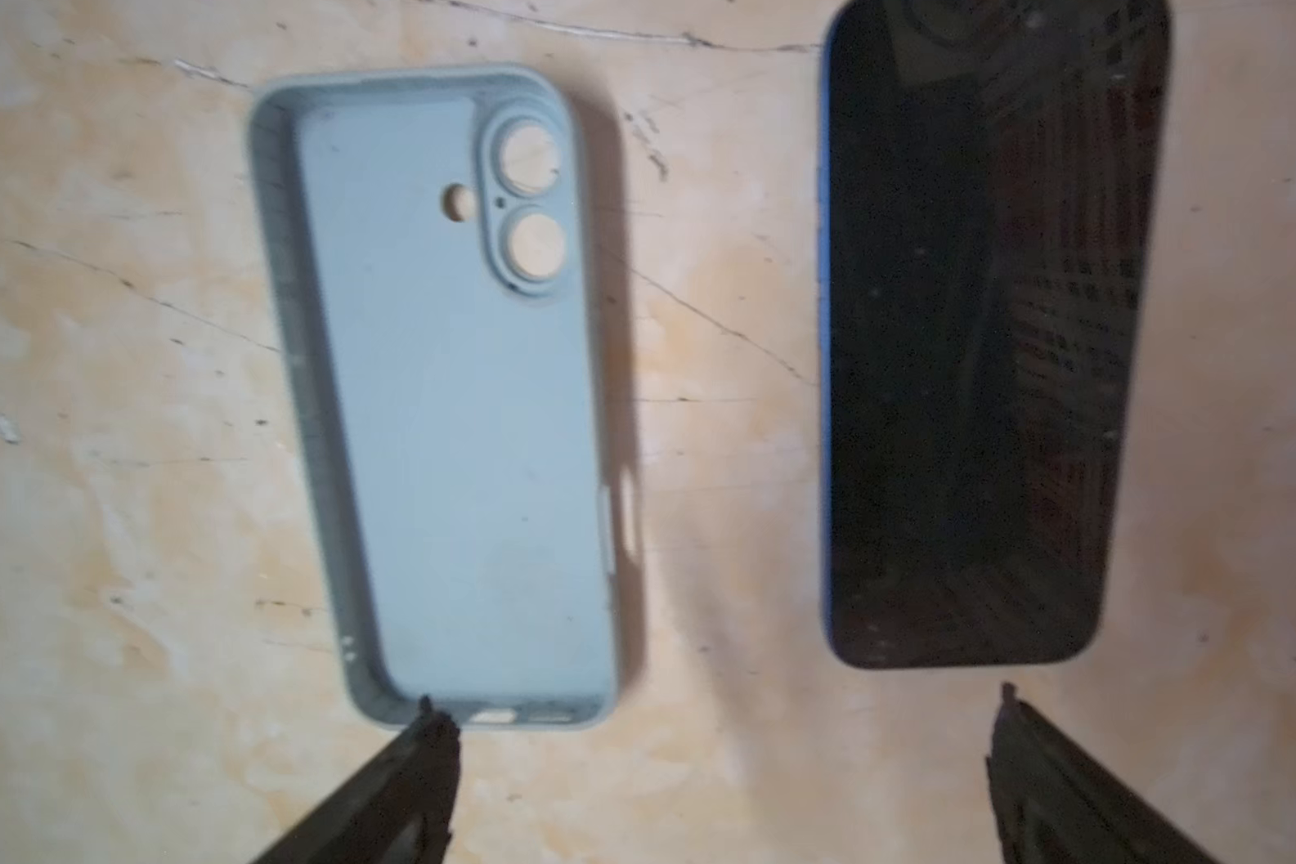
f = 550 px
Should the phone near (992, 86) go down or up in the frame in order to reach the pale grey-blue silicone case near (441, 368)? Down
From the camera's view, does the phone sit to the right or to the left of the pale grey-blue silicone case near (441, 368)? Right
Is the pale grey-blue silicone case near (441, 368) slimmer than 0.04 metres? No
